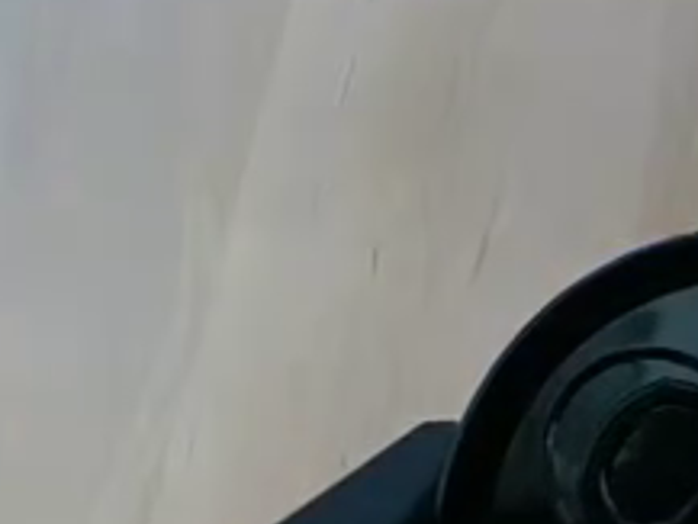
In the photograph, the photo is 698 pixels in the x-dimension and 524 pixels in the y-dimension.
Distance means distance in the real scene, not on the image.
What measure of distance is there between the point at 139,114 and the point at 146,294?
0.04 m

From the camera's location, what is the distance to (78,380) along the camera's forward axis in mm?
246

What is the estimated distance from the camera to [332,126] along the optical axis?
25.8cm

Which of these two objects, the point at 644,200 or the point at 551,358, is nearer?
the point at 551,358

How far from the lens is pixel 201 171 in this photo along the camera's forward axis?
0.26 m

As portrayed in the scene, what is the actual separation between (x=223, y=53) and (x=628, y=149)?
0.10 m

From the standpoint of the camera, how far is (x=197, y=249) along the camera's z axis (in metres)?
0.25

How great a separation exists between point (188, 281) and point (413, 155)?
5.9cm

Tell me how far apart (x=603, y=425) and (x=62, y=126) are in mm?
201

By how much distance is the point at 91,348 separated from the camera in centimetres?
24.8

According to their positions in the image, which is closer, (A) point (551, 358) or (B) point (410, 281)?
(A) point (551, 358)

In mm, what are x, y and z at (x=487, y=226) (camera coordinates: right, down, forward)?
(33, -8, 250)

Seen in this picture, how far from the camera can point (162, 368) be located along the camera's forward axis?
0.25 m

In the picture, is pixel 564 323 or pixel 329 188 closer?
pixel 564 323

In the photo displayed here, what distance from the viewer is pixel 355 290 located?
0.25 metres

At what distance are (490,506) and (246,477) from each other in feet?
0.52

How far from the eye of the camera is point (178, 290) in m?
0.25

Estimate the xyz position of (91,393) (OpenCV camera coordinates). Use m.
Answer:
(-0.054, 0.029, 0.245)

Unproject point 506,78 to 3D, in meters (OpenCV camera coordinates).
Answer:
(0.040, -0.046, 0.259)

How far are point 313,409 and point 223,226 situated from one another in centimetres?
4.7

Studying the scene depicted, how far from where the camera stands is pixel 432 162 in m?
0.25
